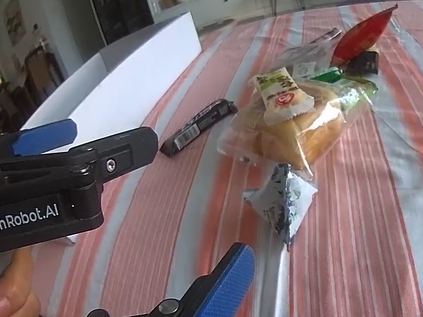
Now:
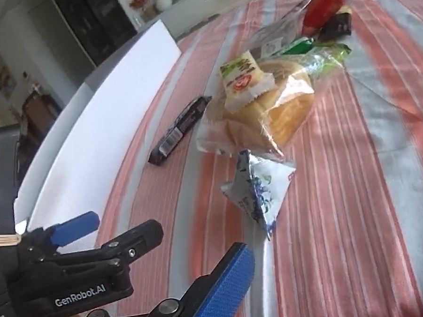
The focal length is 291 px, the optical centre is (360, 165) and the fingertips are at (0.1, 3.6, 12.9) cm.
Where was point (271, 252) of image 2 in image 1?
[287, 263]
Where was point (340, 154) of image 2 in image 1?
[361, 184]
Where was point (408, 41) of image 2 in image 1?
out of view
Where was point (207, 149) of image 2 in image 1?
[226, 153]
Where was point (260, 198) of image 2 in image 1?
[287, 211]
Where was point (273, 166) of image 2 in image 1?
[302, 183]
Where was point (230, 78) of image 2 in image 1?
[270, 91]
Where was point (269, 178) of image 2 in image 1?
[298, 194]
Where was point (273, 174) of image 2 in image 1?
[302, 191]
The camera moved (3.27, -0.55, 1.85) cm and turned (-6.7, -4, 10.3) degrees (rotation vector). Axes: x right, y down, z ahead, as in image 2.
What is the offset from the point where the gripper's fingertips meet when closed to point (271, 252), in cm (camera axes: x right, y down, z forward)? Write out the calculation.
Match in image 1: (287, 263)
Lens distortion: small
Without the rotation = (287, 263) rotated by (6.7, 4, -10.3) degrees = (325, 235)
Disparity in x = 325 - 271 = 54 px
Pixels from centre = 325 - 360 = -35 px
Depth = (focal length * move right - pixels from centre * move ahead) / disparity = (291 * 3.27 - (-35) * 1.85) / 54 = (951.57 - (-64.75)) / 54 = 1016.32 / 54 = 18.8 cm
Right of the camera ≈ -6.2 cm
Down from the camera ≈ 6.1 cm
Offset = (right, down, depth) - fingertips = (-6.2, 6.1, 18.8) - (0.1, 3.6, 12.9) = (-6.3, 2.5, 5.9) cm
Would closing now pinch that exact spot? no
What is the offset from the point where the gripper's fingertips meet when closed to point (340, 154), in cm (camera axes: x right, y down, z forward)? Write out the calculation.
Match in image 1: (361, 184)
Lens distortion: small
Without the rotation = (361, 184) rotated by (6.7, 4, -10.3) degrees = (382, 148)
Disparity in x = 382 - 340 = 42 px
Pixels from centre = 382 - 360 = 22 px
Depth = (focal length * move right - pixels from centre * move ahead) / disparity = (291 * 3.27 - 22 * 1.85) / 42 = (951.57 - 40.7) / 42 = 910.87 / 42 = 21.7 cm
Right of the camera = (x - centre x) * depth / focal length = (340 - 360) * 21.7 / 291 = -1.5 cm
Down from the camera = (y - centre y) * depth / focal length = (154 - 165) * 21.7 / 291 = -0.8 cm
Offset = (right, down, depth) - fingertips = (-1.5, -0.8, 21.7) - (0.1, 3.6, 12.9) = (-1.6, -4.4, 8.8) cm
Would closing now pinch that exact spot? no
